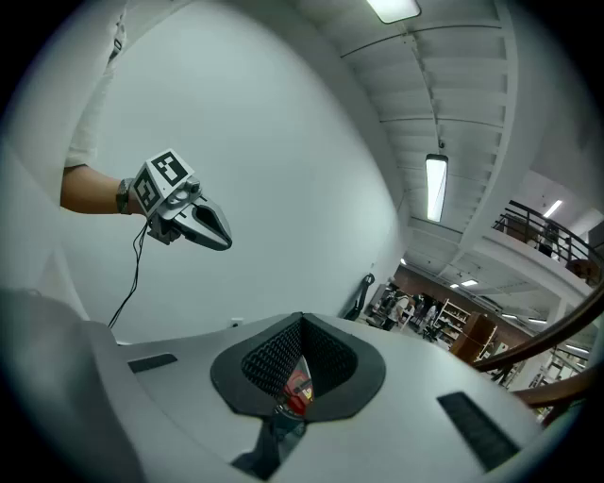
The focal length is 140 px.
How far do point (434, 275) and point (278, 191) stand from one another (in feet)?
21.22

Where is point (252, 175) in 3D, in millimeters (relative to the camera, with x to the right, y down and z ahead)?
(-255, -332, 649)

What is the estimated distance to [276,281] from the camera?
100.2cm

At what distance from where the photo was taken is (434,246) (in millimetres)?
3035

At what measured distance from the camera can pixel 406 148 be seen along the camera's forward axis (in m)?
1.19

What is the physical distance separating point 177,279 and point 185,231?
0.63 m

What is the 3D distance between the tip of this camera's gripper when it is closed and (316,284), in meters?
1.26

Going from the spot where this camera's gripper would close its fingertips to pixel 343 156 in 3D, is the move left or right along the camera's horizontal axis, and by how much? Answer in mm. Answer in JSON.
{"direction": "right", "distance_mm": 298}

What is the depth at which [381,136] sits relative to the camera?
1110mm

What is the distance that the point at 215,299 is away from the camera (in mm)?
753

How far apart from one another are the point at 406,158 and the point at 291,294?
6.389 ft

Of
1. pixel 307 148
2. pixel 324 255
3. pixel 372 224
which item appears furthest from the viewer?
pixel 372 224

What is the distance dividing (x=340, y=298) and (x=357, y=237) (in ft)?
2.79

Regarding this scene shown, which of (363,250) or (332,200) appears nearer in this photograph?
(332,200)

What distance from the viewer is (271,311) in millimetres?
1086

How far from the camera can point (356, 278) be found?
1817 mm

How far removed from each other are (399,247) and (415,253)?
235.5 centimetres

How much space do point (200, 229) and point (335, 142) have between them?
1.01 metres

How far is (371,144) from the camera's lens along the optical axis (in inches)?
41.90

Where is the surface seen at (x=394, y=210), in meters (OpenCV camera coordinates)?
(1.295, -0.455, 1.816)

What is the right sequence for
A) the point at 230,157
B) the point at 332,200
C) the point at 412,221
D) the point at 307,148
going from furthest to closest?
the point at 412,221 → the point at 332,200 → the point at 307,148 → the point at 230,157

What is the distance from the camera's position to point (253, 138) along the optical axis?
0.57 meters

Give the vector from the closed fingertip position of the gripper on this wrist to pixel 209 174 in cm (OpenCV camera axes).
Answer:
(-41.3, -35.4, 42.3)

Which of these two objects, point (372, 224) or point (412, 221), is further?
point (412, 221)

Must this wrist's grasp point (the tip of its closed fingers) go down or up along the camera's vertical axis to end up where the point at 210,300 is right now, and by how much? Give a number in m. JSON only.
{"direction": "down", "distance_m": 0.297}

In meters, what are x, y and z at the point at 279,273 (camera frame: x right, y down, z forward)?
(-0.169, 0.217, 0.989)

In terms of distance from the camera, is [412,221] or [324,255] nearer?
[324,255]
